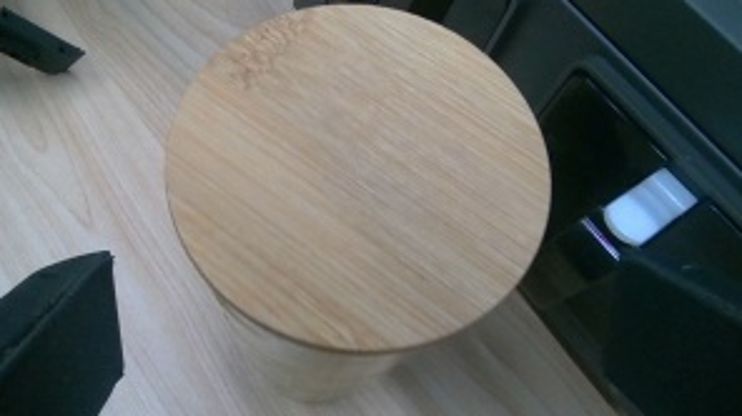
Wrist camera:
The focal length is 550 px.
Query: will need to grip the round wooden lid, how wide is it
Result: approximately 0.066 m
